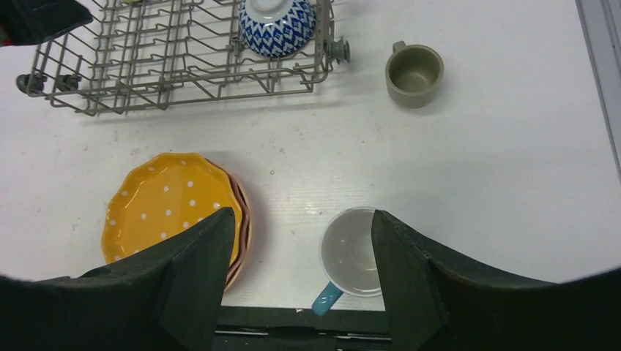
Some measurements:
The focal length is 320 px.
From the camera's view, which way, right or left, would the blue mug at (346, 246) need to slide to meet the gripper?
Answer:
Left
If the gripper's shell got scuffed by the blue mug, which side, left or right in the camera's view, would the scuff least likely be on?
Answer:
Left
